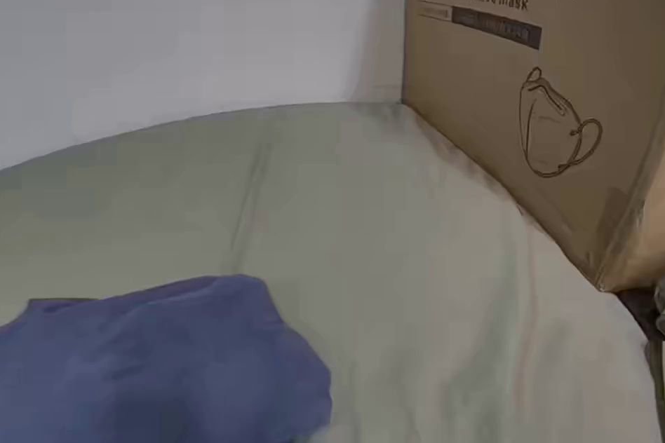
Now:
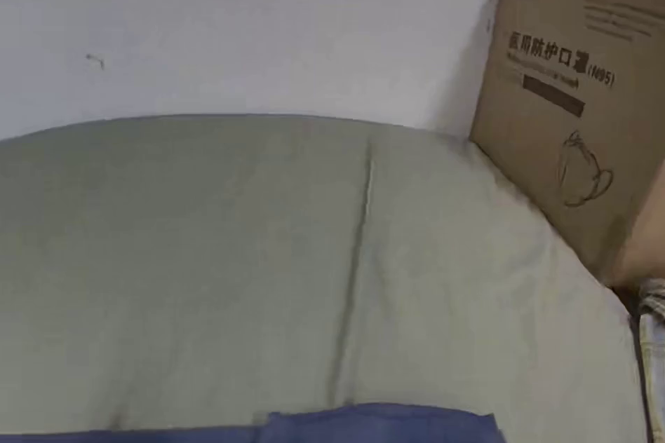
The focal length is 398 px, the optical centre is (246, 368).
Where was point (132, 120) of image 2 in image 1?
[5, 173]
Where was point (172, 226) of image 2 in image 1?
out of view
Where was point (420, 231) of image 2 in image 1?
[314, 279]
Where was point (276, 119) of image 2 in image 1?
[156, 134]
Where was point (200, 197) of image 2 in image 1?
[26, 291]
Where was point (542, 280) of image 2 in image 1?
[514, 321]
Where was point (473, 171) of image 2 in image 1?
[406, 147]
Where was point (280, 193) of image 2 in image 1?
[121, 259]
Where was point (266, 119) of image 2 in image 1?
[144, 136]
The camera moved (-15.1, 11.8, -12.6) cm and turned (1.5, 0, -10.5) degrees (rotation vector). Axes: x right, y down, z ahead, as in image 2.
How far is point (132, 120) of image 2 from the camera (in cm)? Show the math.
Match in image 1: (5, 173)
Lens distortion: too large to triangulate
Depth ≈ 80.4 cm
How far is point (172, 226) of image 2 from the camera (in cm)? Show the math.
Match in image 1: out of view, so can't triangulate
Depth ≈ 44.9 cm
